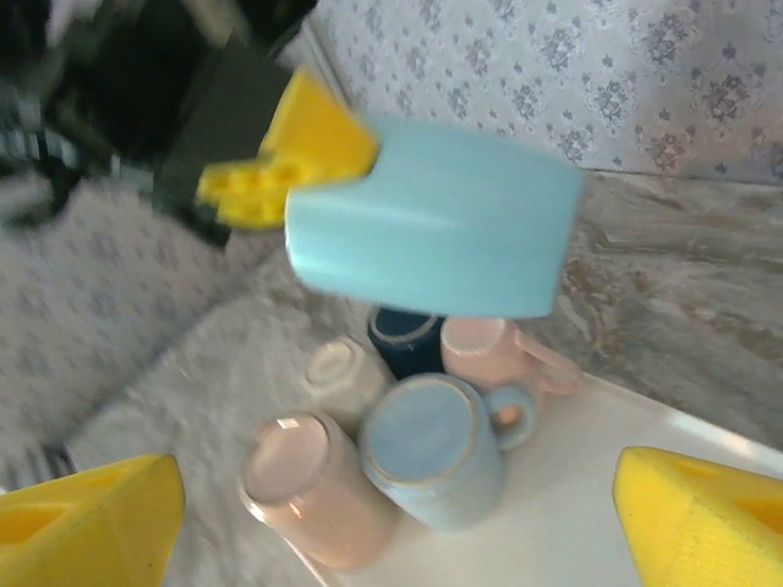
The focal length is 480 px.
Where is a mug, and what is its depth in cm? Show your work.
Pixel: (431, 445)
Edges: (375, 407), (504, 472)
Size in pixels = √((504 − 375)² + (472 − 407)²) = 144 px
Real size ≈ 11.1 cm
Depth = focal length × real size ÷ size in pixels = 480 × 11.1 ÷ 144 = 37.0 cm
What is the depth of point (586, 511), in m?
0.352
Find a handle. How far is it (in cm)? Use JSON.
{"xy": [569, 379], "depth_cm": 39.3}
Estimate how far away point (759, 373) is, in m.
0.376
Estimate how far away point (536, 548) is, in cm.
34.9
